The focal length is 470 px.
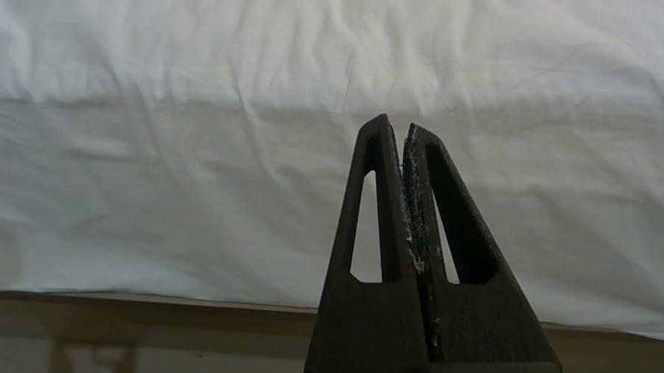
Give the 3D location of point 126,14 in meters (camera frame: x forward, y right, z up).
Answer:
(0.358, -0.153, 0.129)

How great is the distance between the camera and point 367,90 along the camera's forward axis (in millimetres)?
313

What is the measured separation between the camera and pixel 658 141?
0.298 meters

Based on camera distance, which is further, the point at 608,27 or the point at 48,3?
the point at 48,3

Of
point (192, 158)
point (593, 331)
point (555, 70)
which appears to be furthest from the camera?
point (593, 331)

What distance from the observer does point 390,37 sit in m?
0.325

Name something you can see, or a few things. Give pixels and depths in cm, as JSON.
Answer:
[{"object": "bed", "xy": [189, 187], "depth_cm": 38.0}]

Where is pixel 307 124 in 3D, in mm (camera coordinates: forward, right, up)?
(327, -17, 43)

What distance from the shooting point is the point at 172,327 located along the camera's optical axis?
0.791 meters

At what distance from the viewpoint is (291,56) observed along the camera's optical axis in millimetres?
331

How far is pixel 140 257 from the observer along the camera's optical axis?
45.1 centimetres

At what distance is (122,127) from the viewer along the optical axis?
1.187ft

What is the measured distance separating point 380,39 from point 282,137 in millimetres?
97

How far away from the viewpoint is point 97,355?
769 millimetres

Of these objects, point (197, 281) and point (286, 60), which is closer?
point (286, 60)

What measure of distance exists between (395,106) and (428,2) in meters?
0.090

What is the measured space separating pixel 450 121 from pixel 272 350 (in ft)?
1.867

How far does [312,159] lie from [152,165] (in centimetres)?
12.8
